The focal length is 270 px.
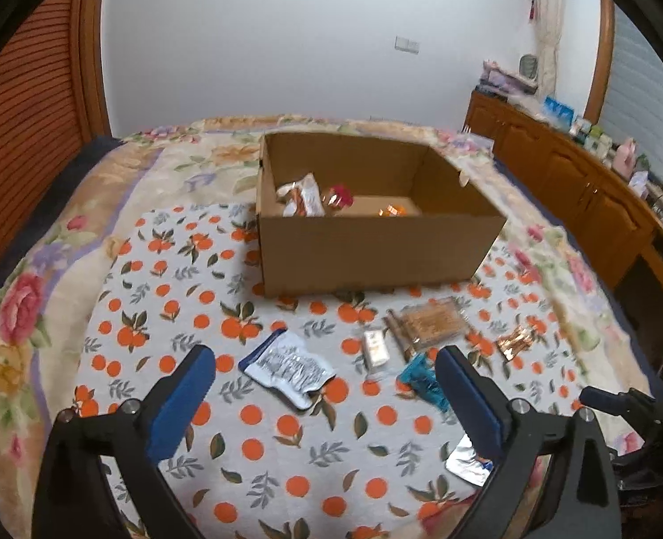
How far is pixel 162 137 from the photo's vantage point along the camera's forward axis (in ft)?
2.267

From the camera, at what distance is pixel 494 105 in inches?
53.51

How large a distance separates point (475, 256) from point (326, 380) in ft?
0.849

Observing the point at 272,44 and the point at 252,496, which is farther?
the point at 272,44

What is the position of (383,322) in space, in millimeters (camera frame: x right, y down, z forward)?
(63, 63, 321)

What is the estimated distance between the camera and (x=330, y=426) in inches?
8.98

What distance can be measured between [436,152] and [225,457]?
21.18 inches

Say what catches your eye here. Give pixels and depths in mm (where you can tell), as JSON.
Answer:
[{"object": "silver-orange pouch", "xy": [468, 462], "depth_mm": 200}, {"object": "copper wrapper", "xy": [517, 340], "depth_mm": 302}, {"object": "small white bar", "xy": [375, 346], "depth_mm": 279}, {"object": "clear cracker pack", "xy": [431, 324]}, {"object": "silver-blue pouch", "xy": [287, 369], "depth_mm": 248}, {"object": "floral blanket", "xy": [23, 296]}]

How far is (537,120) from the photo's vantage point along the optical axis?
105.7 centimetres

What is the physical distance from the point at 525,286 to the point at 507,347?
0.169 m

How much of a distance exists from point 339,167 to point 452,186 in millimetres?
199

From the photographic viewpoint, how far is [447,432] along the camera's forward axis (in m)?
0.228

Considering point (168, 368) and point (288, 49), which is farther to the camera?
point (288, 49)

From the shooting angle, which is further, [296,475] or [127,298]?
[127,298]

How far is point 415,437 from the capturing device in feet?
0.737

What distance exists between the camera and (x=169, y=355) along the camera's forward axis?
0.819ft

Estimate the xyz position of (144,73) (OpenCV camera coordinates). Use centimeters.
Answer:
(-115.4, -122.3, 105.2)

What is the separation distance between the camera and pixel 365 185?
49.7 cm
